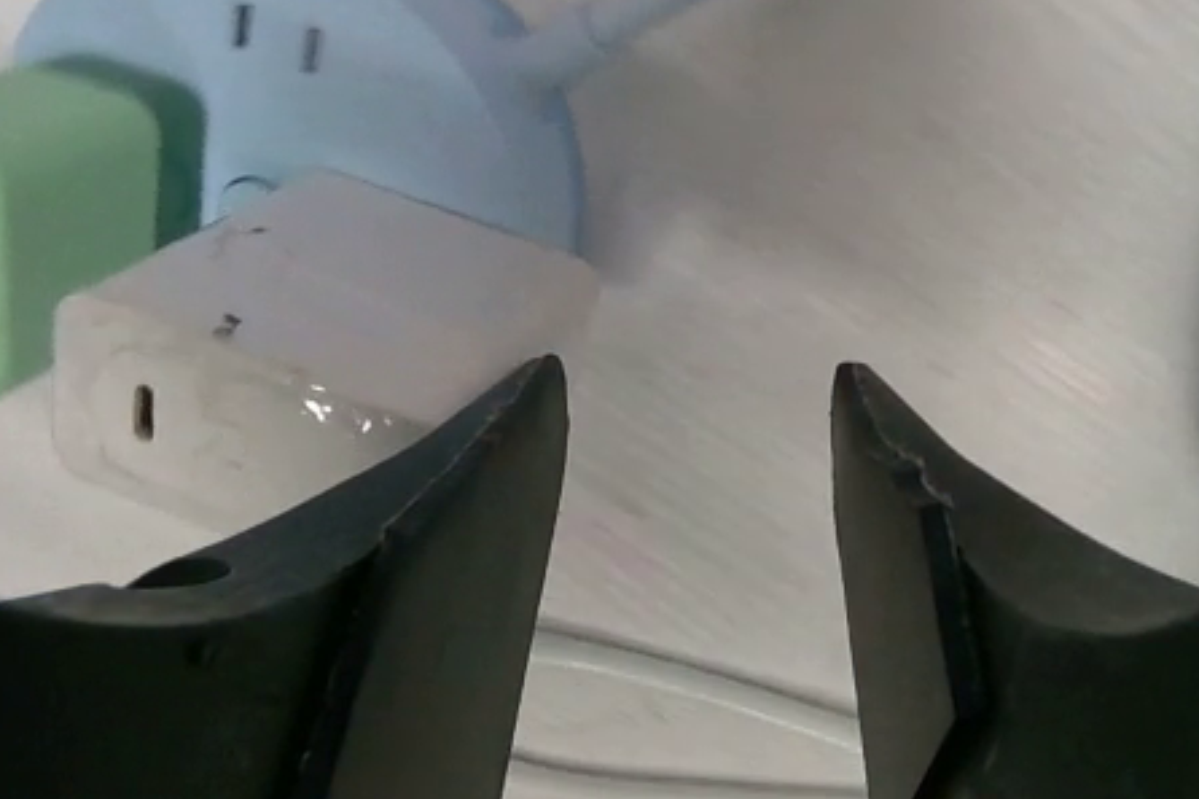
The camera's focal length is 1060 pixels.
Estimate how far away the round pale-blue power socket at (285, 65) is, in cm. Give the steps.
True size ~ 8.9 cm
Endpoints: (17, 44), (529, 85)
Size in pixels = sqrt((529 - 17)**2 + (85 - 44)**2) = 514 px
Distance = focal length * true size / size in pixels = 1060 * 8.9 / 514 = 18.4 cm
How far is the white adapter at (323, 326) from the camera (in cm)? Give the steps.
True size ~ 7.1 cm
Endpoints: (64, 461), (504, 234)
Size in pixels = sqrt((504 - 64)**2 + (461 - 234)**2) = 495 px
Distance = focal length * true size / size in pixels = 1060 * 7.1 / 495 = 15.2 cm
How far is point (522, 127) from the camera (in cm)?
18.7
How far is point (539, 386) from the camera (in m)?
0.14
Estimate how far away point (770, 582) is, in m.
0.23
